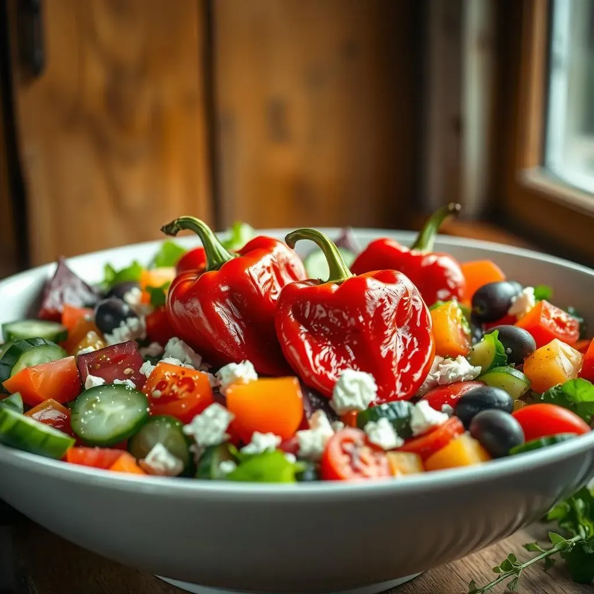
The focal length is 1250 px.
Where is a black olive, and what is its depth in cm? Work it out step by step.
Position in the image: (481, 402)
Edge pixels: (453, 410), (510, 395)
Size in the image = √((510 - 453)² + (410 - 395)²) = 59 px
Real size ≈ 2.5 cm
Depth = focal length × real size / size in the image = 1250 × 2.5 / 59 = 53.0 cm
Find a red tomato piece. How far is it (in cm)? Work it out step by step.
Position in the image: (548, 421)
Edge pixels: (514, 417), (587, 424)
Size in the image = √((587 - 514)² + (424 - 417)²) = 73 px
Real size ≈ 3.1 cm
Depth = focal length × real size / size in the image = 1250 × 3.1 / 73 = 53.1 cm
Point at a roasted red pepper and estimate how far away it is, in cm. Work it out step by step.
Position in the image: (354, 326)
Edge pixels: (283, 289), (429, 365)
Size in the image = √((429 - 283)² + (365 - 289)²) = 165 px
Real size ≈ 7.5 cm
Depth = focal length × real size / size in the image = 1250 × 7.5 / 165 = 56.8 cm
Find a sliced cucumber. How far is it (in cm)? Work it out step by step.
Position in the image: (108, 414)
Edge pixels: (71, 424), (148, 403)
Size in the image = √((148 - 71)² + (424 - 403)²) = 80 px
Real size ≈ 3.4 cm
Depth = focal length × real size / size in the image = 1250 × 3.4 / 80 = 53.1 cm
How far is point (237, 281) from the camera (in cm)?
60.3
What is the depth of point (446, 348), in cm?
61.3
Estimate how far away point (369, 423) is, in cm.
52.4
